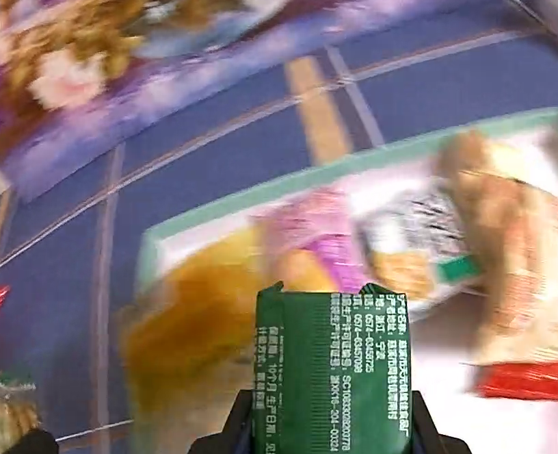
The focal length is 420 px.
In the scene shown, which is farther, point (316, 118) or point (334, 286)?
point (316, 118)

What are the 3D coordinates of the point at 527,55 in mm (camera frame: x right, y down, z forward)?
(206, -158, 296)

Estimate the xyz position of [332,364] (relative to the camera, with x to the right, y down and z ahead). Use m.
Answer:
(0.013, 0.034, 0.099)

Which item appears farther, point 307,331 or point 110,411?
point 110,411

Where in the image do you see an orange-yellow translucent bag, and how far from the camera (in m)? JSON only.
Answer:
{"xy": [187, 329], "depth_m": 0.199}

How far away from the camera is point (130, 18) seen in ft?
1.149

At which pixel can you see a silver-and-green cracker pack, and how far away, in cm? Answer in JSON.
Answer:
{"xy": [416, 247], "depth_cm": 20.7}

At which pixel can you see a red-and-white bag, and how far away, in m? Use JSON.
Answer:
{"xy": [556, 316], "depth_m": 0.139}

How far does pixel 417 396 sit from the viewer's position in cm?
10.2

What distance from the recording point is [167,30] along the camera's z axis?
1.194 ft

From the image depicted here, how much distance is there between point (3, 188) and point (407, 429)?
2.134 ft

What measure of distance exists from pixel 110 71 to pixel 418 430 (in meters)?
0.416

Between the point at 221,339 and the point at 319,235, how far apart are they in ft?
0.238

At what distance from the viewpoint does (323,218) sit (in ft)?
0.742

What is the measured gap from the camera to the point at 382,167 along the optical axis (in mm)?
261

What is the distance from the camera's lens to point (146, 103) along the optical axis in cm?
41.4

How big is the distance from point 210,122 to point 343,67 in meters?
0.133

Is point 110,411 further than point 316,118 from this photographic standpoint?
No

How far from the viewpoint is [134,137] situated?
0.435 meters

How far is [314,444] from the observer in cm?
9.0

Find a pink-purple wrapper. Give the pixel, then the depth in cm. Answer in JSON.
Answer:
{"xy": [310, 240], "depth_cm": 21.7}
